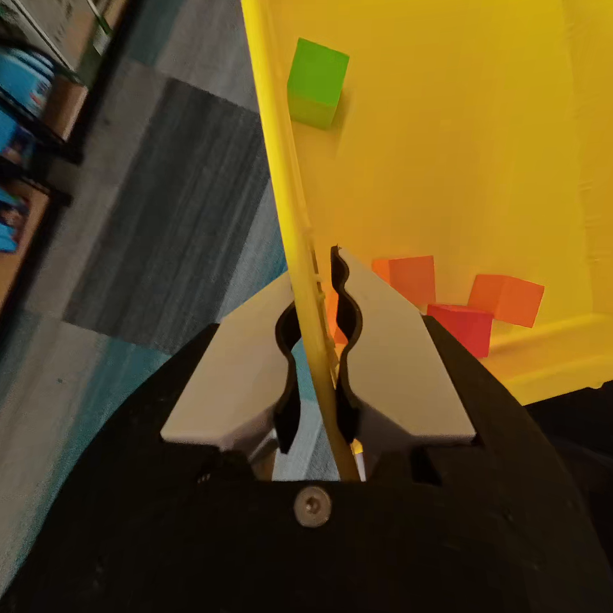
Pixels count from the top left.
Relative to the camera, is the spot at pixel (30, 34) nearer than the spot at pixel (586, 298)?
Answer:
no
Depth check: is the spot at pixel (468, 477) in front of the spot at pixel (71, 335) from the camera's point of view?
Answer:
yes
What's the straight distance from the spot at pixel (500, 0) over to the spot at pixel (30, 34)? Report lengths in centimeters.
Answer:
116.4
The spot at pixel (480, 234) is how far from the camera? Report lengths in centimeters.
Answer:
19.1
